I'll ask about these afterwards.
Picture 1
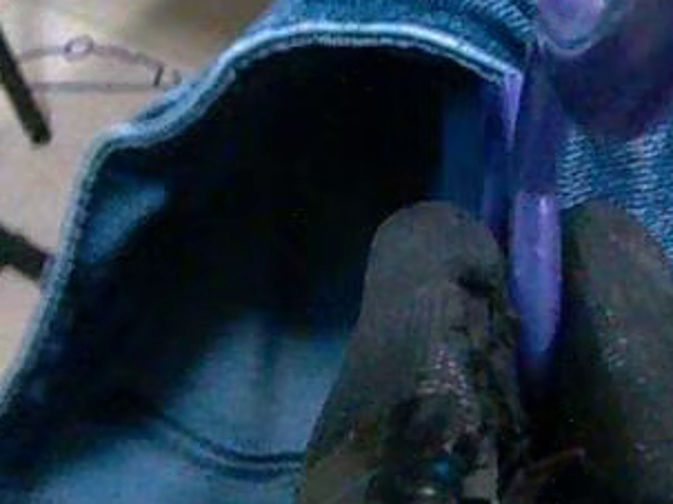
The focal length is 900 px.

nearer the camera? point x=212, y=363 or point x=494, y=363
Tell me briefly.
Point x=494, y=363 is nearer the lens.
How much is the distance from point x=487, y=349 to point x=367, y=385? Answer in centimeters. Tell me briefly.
My estimate is 0.9 centimeters.
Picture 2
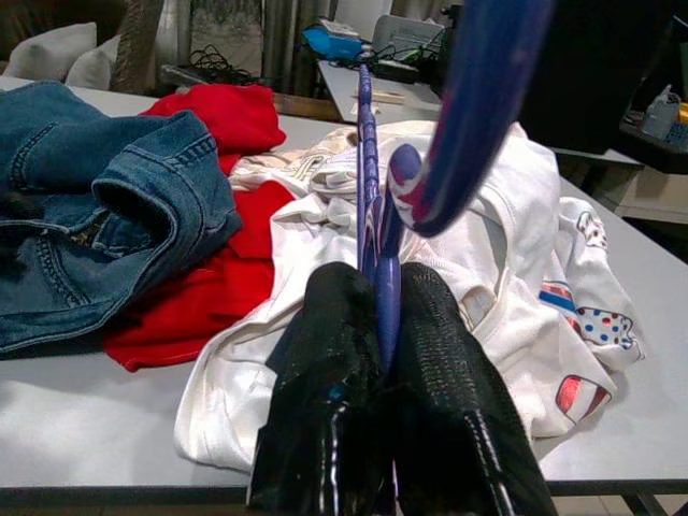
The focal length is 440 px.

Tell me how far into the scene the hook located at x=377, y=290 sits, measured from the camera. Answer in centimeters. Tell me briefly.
Roughly 7.7 centimeters from the viewpoint.
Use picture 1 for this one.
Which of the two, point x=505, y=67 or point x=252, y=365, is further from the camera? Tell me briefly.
It's point x=252, y=365.
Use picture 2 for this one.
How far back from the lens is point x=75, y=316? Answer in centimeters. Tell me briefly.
About 25.4 centimeters from the camera.
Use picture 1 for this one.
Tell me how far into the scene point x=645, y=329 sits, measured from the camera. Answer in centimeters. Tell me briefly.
Depth: 6.8 centimeters.
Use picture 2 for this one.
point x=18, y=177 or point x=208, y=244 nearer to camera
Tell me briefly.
Point x=208, y=244.
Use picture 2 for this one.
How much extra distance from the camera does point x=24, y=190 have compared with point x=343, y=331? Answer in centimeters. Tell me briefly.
I'd say 26.5 centimeters.
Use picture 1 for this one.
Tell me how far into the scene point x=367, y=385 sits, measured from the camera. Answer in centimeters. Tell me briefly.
Somewhere near 6.5 centimeters.
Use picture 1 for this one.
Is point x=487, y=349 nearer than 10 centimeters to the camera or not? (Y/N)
Y
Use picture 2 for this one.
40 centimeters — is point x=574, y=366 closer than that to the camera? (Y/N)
Y
